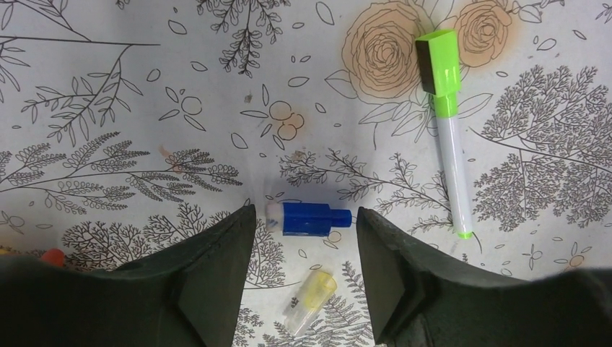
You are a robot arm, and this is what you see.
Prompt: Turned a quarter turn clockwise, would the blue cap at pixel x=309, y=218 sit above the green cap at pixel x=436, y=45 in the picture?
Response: yes

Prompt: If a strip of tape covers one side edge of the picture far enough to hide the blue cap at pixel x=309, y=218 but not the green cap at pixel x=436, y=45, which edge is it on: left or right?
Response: left

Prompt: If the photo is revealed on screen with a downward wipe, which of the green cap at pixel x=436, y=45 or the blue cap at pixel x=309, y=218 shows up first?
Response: the green cap

